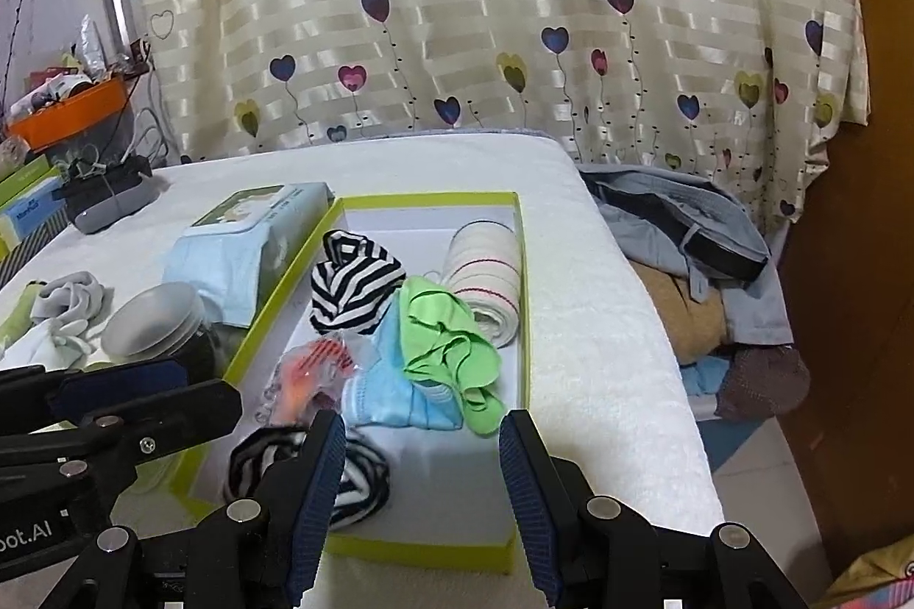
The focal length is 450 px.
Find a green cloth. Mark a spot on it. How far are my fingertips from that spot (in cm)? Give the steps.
Where the fingertips would meet: at (421, 433), depth: about 12.9 cm
Green cloth: at (443, 344), depth: about 20.2 cm
Ahead = object depth - fingertip depth = 20.2 - 12.9 = 7.3 cm
Right of the fingertips: about 1.1 cm
Down from the fingertips: about -2.1 cm
Total distance = sqrt(ahead^2 + right^2 + down^2) = sqrt(7.3^2 + 1.1^2 + (-2.1)^2) = 7.7 cm
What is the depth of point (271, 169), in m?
0.565
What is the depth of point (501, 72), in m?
0.700
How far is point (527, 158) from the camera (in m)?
0.493
